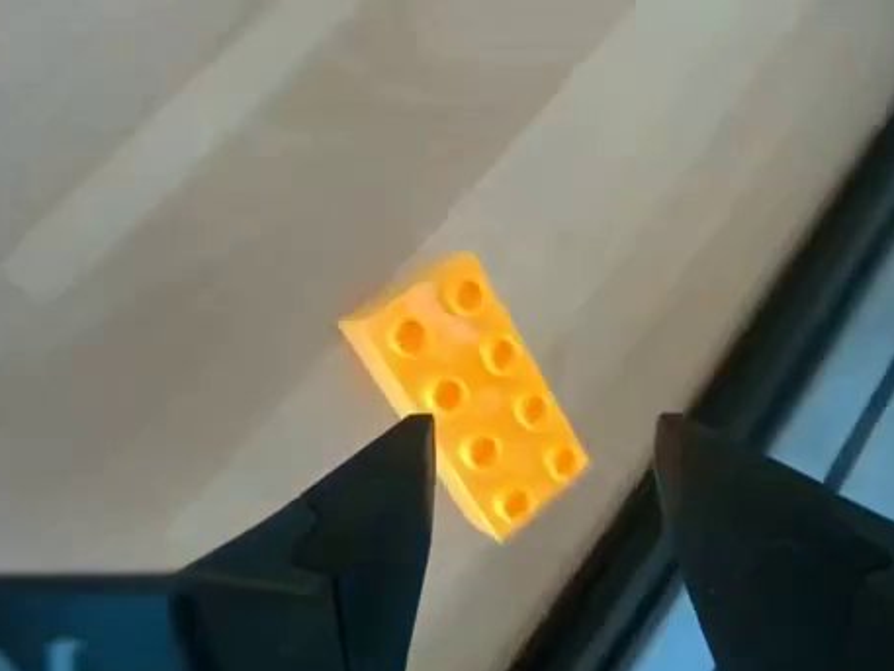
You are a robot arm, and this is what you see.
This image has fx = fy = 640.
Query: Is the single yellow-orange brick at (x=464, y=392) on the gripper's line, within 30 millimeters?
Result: yes
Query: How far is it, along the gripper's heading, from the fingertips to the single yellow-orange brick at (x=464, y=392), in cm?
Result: 4.6
